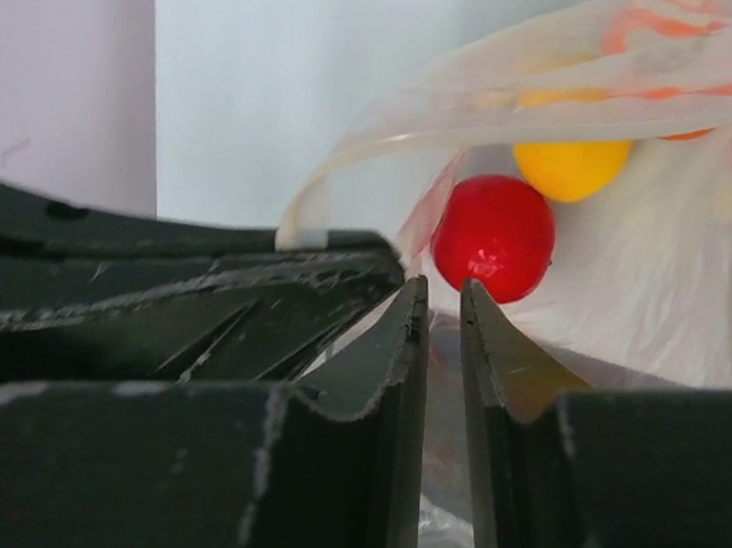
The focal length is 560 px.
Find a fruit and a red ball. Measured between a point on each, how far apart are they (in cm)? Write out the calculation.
Fruit: at (567, 170), depth ≈ 29.0 cm
Red ball: at (494, 237), depth ≈ 28.4 cm
Difference in the image plane ≈ 5.2 cm
Depth difference = 29.0 − 28.4 = 0.6 cm
Distance = √(difference in the image plane² + depth difference²) = √(5.2² + 0.6²) = 5.2 cm
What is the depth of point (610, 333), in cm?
36.1
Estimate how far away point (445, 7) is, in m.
0.397
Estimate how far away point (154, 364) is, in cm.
14.2
